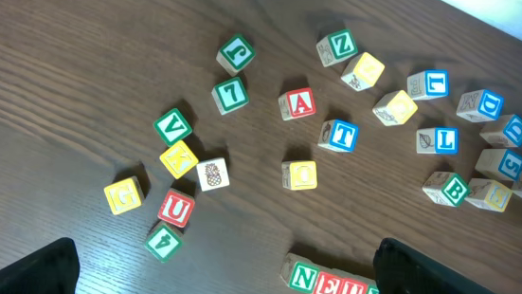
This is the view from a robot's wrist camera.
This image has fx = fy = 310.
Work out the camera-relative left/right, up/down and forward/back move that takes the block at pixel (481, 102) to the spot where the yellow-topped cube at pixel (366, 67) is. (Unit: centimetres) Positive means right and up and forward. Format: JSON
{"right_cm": -15, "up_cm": 4, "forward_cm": -2}
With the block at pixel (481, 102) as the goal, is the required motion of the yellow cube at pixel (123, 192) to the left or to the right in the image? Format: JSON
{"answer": "right"}
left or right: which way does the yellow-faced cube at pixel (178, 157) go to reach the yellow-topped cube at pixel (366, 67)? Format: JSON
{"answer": "right"}
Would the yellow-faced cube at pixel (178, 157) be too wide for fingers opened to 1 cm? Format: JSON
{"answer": true}
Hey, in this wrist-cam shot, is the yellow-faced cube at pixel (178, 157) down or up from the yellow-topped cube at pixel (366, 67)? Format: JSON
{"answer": "down"}
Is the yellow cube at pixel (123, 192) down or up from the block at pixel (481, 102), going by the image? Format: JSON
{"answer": "down"}
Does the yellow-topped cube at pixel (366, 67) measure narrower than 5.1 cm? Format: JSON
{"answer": true}
